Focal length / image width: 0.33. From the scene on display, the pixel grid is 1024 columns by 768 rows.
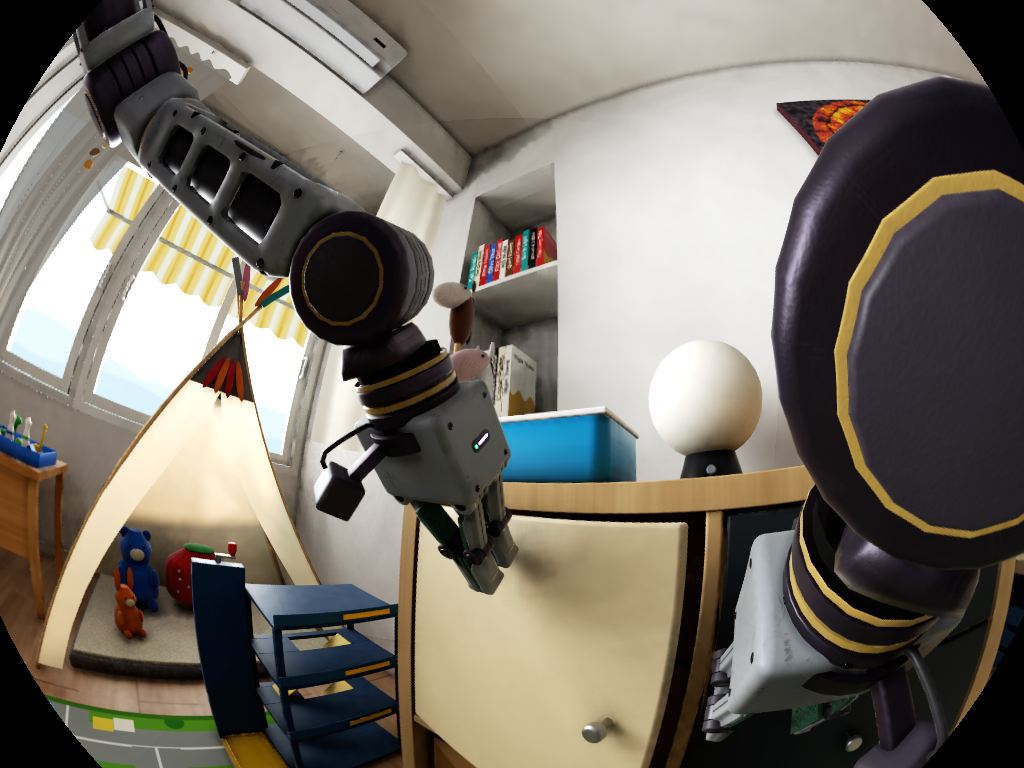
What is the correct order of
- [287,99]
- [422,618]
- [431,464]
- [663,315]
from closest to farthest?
1. [431,464]
2. [422,618]
3. [663,315]
4. [287,99]

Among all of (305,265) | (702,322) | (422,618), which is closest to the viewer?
(305,265)

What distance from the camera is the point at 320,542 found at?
1.332m

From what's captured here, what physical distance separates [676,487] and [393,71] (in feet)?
6.529

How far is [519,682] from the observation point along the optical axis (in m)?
0.224

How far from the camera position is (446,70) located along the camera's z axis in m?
1.129

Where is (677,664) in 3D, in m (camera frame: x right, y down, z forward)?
(0.331, 0.561, 0.454)

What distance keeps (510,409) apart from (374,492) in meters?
0.665

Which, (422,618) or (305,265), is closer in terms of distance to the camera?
(305,265)

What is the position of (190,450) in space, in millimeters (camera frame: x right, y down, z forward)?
(-1325, 274, 928)

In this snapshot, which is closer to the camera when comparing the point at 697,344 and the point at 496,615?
the point at 496,615

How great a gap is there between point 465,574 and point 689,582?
53.0 cm

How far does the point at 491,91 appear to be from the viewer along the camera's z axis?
125.7cm

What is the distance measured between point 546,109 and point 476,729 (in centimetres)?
213.3

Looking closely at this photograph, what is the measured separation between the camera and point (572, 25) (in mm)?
873

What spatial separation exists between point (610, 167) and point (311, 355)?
188.4cm

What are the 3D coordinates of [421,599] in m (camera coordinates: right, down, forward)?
(-0.117, 0.279, 0.367)

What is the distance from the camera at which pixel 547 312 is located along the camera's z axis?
1.349 meters

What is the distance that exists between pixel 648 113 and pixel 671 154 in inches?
14.46

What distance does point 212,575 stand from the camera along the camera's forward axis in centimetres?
43.0

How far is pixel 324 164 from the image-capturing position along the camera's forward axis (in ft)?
5.328

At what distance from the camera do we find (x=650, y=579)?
185 mm

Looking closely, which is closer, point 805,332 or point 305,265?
point 805,332
